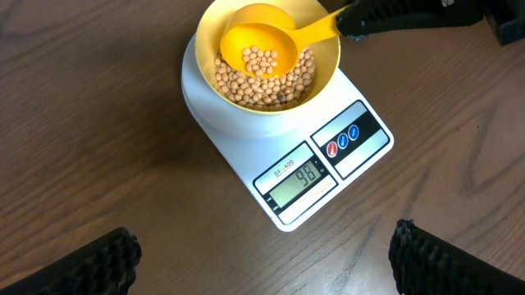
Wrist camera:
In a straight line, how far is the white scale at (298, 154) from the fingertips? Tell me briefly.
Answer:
That's about 6.8 inches.
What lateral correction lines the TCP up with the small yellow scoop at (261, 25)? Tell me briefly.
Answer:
Roughly 0.1 inches left for the small yellow scoop at (261, 25).
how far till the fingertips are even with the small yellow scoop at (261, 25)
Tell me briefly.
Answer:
5.8 inches or so.
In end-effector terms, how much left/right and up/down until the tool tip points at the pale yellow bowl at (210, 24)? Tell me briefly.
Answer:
About 1.8 inches left and 2.7 inches up.
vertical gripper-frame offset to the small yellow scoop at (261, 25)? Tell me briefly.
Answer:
Moving 2.6 inches up aligns it.
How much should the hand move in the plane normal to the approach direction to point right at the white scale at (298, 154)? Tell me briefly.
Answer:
The gripper should go 1.3 inches right and 1.9 inches down.
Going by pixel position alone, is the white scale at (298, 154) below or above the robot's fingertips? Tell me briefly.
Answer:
In the picture, the white scale at (298, 154) is above the robot's fingertips.
